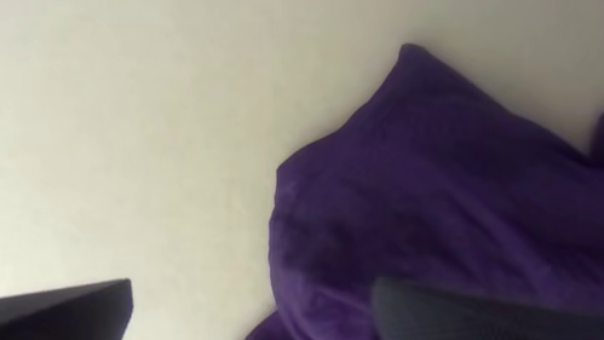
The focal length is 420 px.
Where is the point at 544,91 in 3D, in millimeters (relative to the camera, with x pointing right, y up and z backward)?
(231, 75, -343)

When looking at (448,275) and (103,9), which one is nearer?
(448,275)

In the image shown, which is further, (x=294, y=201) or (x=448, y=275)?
(x=294, y=201)

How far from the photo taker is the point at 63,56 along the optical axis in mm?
272

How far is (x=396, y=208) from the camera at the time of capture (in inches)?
9.87

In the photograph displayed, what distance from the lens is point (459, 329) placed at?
70 millimetres

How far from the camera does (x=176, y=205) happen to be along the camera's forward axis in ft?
0.812

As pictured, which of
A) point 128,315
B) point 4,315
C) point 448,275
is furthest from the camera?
point 448,275

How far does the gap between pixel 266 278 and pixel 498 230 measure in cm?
15.1

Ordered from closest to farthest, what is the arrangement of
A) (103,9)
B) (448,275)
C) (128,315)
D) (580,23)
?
1. (128,315)
2. (448,275)
3. (103,9)
4. (580,23)

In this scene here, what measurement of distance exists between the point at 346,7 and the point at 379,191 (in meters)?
0.167

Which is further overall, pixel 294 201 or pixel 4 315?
pixel 294 201

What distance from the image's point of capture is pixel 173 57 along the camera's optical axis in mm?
286

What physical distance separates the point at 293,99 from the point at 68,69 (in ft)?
0.555

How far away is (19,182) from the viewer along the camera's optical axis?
0.764 ft

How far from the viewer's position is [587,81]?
1.204 feet

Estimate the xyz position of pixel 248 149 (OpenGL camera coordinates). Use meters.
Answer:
(-0.034, 0.013, -0.269)

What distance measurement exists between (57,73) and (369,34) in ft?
0.806

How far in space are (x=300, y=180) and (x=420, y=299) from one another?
17.8 cm

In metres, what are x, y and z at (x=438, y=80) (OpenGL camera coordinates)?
(0.105, 0.068, -0.302)

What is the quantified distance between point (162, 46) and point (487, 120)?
24.7cm

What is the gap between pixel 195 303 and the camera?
228 mm

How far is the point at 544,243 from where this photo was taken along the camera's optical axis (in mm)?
251
